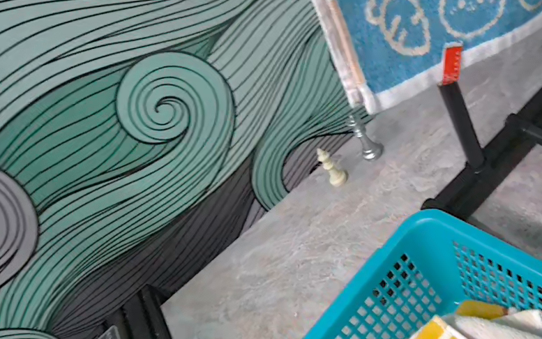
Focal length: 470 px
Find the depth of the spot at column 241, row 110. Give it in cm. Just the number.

75

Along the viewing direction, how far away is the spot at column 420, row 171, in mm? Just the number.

638

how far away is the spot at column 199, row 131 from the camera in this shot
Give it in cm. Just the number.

74

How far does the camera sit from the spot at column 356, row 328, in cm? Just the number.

44

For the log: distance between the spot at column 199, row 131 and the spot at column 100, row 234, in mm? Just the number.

185

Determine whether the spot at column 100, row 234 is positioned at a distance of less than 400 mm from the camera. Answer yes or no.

No.

